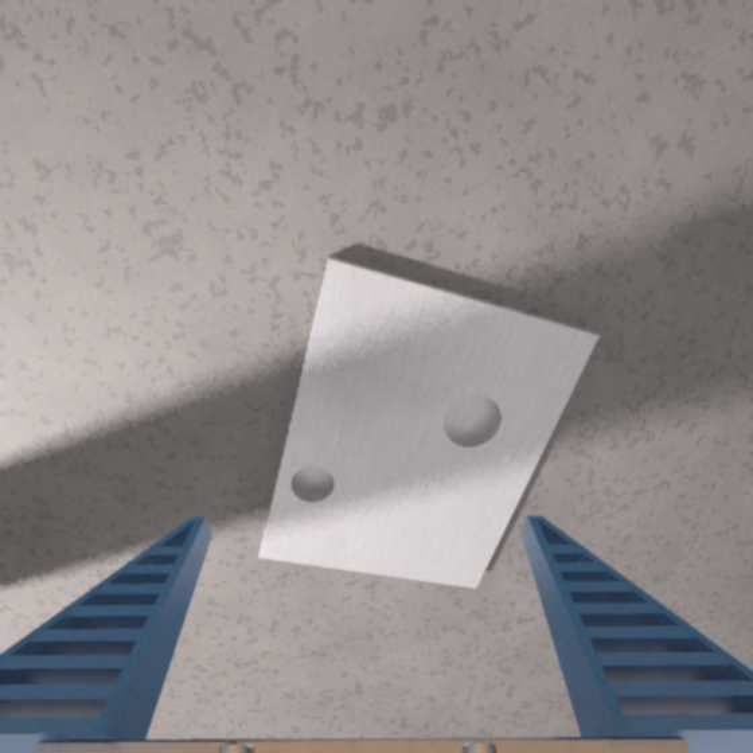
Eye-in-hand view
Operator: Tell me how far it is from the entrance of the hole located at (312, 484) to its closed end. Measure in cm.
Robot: 0.7 centimeters
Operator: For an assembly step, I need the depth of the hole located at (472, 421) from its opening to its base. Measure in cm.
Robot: 0.7 centimeters
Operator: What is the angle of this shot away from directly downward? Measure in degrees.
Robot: 22 deg
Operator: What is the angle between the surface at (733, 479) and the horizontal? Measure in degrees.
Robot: 0 deg
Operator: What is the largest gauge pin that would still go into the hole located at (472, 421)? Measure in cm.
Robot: 2.6 centimeters
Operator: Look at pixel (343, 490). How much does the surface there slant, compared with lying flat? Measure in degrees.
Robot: 0 deg
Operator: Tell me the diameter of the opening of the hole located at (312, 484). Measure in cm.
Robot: 2.0 centimeters
